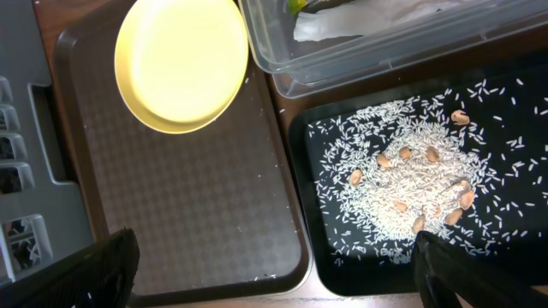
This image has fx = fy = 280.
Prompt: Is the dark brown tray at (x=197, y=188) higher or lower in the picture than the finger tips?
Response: Higher.

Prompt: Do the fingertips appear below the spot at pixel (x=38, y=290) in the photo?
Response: No.

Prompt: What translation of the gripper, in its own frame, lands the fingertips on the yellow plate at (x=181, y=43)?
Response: 5 inches to the left, 2 inches up, 12 inches forward.

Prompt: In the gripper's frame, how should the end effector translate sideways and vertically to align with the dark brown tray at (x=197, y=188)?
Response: 4 inches to the left, 5 inches down.

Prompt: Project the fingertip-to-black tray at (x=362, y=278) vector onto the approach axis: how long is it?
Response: 6 inches.

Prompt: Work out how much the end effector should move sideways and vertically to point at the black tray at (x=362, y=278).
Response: 4 inches to the right, 7 inches down.

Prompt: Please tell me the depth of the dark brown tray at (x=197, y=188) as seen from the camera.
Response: 14 inches.

